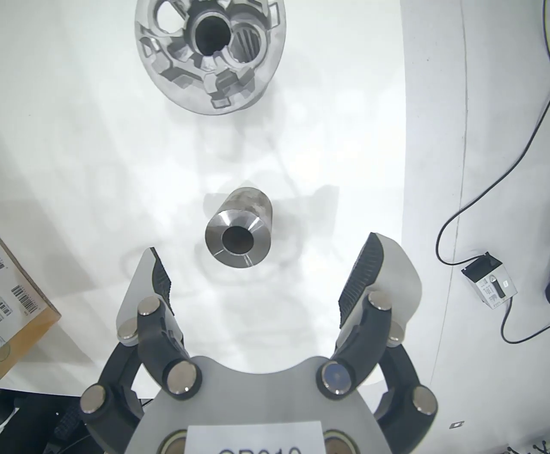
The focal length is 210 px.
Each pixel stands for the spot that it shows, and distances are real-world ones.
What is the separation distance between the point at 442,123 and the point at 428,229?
36.8cm

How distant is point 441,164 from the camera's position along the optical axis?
2.171 feet

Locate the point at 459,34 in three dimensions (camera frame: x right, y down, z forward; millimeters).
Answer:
(553, -568, 513)

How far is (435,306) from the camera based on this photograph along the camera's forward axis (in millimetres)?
923

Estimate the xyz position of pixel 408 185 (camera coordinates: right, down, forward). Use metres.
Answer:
(0.485, -0.156, 0.695)

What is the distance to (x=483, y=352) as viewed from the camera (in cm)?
104.8

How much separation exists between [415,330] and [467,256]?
0.421 meters

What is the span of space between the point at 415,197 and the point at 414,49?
45.2 centimetres

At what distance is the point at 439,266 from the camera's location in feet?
2.702

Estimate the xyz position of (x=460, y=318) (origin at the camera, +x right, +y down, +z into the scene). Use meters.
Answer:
(0.947, 0.420, 0.975)

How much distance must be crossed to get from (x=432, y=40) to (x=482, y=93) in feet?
0.758

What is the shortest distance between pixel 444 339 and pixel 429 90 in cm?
114.6

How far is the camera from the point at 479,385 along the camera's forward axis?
1141mm

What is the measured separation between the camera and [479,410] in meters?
1.224

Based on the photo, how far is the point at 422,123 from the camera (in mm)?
616

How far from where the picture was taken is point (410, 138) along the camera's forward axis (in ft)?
2.084

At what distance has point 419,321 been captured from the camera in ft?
3.137

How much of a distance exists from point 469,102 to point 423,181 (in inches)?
10.57
